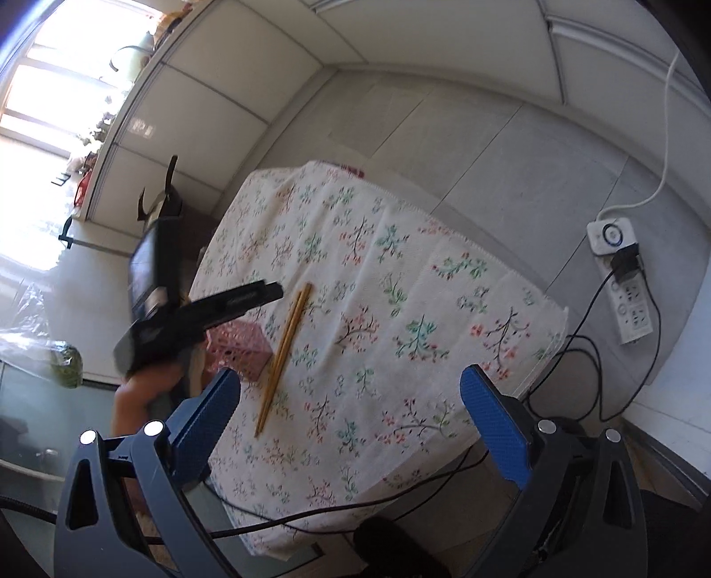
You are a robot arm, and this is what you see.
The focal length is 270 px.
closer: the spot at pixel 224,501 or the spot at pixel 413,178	the spot at pixel 224,501
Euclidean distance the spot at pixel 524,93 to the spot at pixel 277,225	64.0 cm
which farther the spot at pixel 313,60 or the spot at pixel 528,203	the spot at pixel 313,60
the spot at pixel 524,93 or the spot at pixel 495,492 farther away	the spot at pixel 524,93
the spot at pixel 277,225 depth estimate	46.0 cm
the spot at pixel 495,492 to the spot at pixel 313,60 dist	164.5 cm
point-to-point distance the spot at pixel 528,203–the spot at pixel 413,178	29.6 cm
